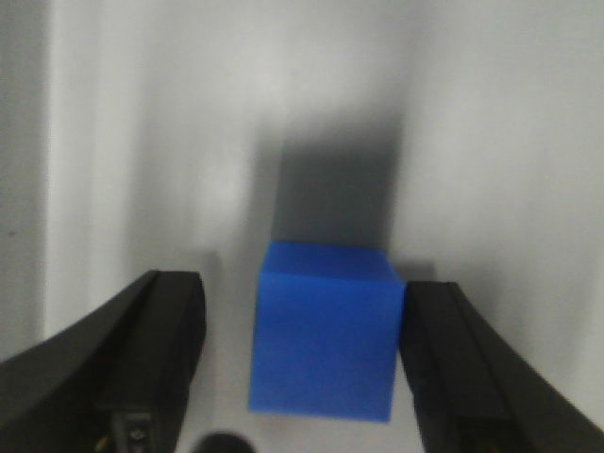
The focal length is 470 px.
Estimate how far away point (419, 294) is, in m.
0.112
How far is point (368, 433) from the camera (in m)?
0.155
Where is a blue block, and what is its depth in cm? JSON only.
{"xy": [330, 302], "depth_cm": 11.1}
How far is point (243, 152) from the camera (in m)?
0.142
